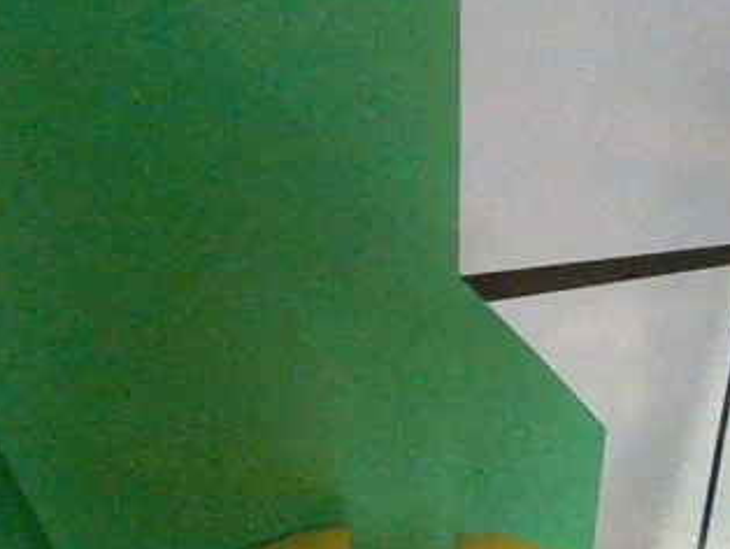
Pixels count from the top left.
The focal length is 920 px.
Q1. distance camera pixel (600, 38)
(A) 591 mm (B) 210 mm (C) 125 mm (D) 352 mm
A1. (C)

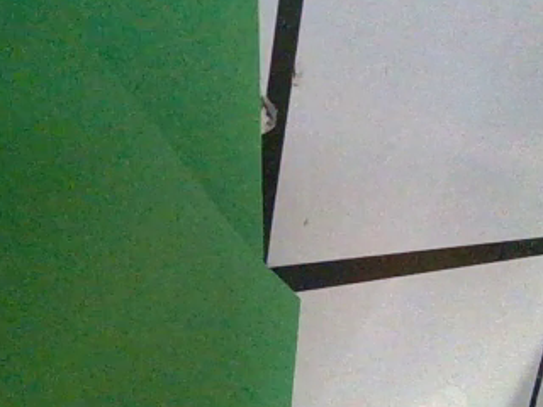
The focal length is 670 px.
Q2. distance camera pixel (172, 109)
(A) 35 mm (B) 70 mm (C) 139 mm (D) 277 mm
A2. (B)

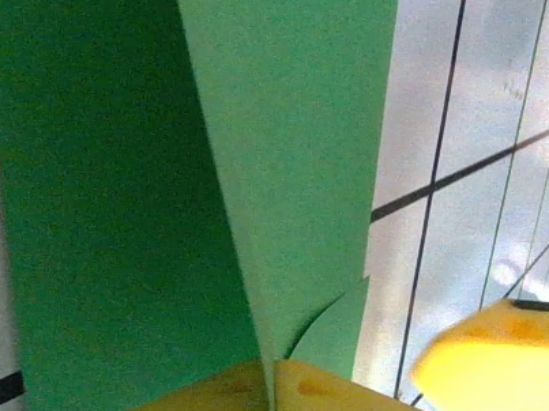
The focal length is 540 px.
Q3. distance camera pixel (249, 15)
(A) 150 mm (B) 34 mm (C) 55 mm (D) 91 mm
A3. (D)

